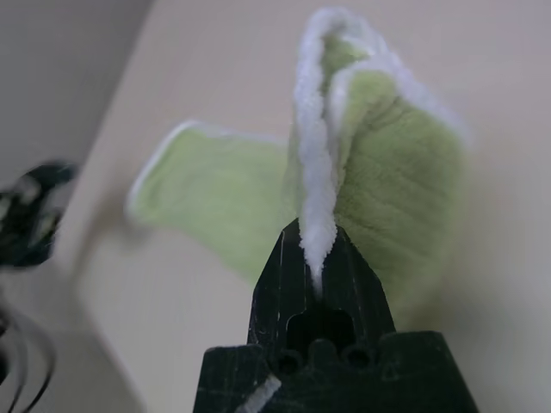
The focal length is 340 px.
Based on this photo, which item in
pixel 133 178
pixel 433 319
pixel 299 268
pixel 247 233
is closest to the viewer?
pixel 299 268

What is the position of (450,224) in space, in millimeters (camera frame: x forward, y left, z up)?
(161, -86, -9)

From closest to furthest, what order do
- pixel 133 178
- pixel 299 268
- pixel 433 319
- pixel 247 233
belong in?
pixel 299 268
pixel 433 319
pixel 247 233
pixel 133 178

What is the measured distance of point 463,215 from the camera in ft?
0.539

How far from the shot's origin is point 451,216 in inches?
6.32

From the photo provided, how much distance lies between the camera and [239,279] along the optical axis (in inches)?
9.78

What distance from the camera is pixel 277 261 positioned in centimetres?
10.3

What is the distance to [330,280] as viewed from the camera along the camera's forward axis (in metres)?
0.092

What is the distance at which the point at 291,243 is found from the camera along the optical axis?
0.110 metres

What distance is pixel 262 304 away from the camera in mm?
88

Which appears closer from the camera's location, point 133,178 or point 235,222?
point 235,222

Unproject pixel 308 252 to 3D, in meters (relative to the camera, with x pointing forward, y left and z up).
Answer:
(0.104, -0.011, -0.014)

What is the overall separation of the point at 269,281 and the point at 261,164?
0.178 metres

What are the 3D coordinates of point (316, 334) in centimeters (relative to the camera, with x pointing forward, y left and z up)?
(8.6, -1.2, -3.3)

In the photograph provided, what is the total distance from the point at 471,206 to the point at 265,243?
131 mm

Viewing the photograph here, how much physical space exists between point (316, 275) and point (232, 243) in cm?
17.3

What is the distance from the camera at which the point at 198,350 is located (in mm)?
249

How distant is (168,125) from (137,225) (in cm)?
13.4

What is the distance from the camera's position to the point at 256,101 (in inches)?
12.67

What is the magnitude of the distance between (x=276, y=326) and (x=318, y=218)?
0.129 ft

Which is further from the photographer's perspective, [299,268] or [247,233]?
[247,233]

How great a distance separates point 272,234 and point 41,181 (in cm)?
26.1
